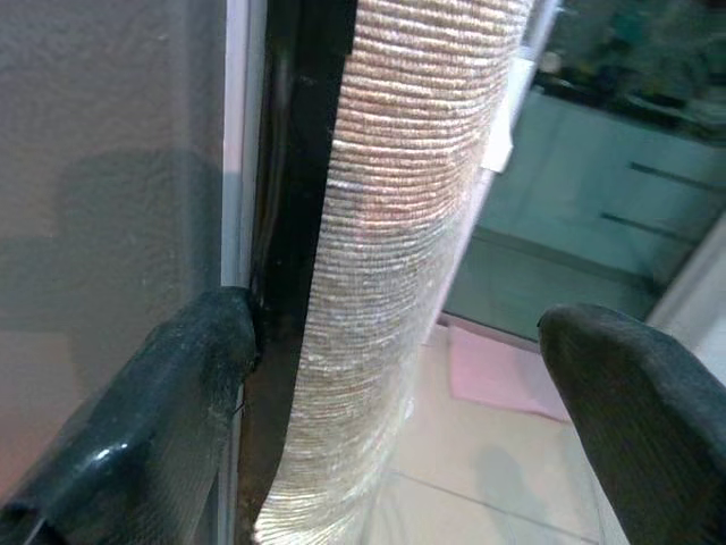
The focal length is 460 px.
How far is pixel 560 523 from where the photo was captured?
3.119 ft

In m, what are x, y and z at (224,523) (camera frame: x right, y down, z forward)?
(-0.041, 0.073, 0.133)

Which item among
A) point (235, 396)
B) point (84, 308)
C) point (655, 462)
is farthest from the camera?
point (84, 308)

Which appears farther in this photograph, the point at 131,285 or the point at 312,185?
the point at 131,285

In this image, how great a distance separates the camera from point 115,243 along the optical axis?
0.103 meters

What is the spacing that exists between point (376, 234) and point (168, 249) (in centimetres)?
4.8

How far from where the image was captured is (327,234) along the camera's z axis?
0.082 m

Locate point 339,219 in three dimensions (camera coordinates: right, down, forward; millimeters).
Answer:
(-5, -9, 81)

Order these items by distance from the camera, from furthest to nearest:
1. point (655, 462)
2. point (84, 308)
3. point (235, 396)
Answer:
1. point (84, 308)
2. point (235, 396)
3. point (655, 462)

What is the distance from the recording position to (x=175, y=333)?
72 mm

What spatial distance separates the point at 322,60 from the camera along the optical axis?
6.6 cm

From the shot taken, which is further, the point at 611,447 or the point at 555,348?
the point at 555,348

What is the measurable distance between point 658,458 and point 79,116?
0.114 metres

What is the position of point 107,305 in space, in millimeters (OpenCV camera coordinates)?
(-62, 8, 112)

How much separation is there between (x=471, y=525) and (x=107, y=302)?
1.003 metres

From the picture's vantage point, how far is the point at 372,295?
0.311ft

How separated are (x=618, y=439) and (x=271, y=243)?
0.066 meters

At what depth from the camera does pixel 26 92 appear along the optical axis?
0.294 feet

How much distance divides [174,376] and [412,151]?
0.052 meters

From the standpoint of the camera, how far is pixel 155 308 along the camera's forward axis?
0.353 ft

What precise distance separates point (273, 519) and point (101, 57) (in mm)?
123

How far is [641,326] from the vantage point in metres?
0.081

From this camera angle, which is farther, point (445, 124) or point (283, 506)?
point (283, 506)
